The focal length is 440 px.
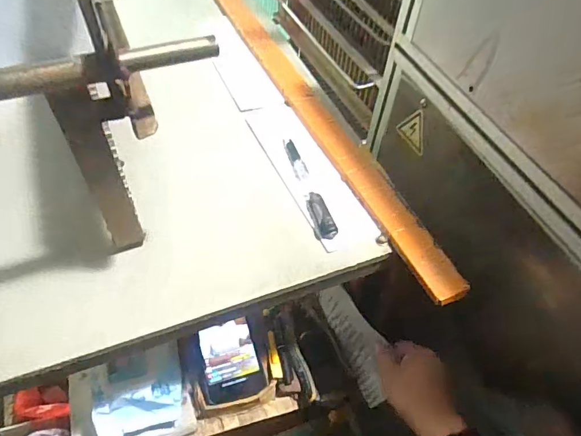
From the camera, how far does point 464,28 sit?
396mm

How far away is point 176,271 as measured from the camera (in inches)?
15.19

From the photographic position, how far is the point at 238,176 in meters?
0.47

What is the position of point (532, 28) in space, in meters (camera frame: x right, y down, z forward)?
(0.172, -0.132, 0.339)

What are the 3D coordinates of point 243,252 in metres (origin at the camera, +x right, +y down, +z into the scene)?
(-0.045, 0.034, 0.403)

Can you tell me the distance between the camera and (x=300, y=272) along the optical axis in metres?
0.39

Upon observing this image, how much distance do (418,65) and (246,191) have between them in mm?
213

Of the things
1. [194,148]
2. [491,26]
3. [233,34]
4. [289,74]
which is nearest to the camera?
[491,26]

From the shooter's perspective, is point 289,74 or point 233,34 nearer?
point 289,74

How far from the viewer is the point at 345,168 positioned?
462mm

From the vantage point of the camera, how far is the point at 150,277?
1.242ft

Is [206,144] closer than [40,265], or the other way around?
[40,265]

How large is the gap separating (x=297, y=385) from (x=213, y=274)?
0.780 ft

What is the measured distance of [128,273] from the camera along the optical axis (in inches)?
15.00

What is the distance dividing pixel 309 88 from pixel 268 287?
0.28m

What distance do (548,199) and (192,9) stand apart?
0.55 metres

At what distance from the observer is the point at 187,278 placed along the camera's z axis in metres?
0.38

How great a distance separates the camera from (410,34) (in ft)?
1.52

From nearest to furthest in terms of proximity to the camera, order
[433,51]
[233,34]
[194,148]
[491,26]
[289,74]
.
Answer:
[491,26] < [433,51] < [194,148] < [289,74] < [233,34]

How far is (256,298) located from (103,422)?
0.25m

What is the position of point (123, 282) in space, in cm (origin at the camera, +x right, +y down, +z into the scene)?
(-14.9, 5.8, 37.5)

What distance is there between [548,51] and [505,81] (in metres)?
0.04

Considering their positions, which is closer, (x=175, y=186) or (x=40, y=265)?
(x=40, y=265)
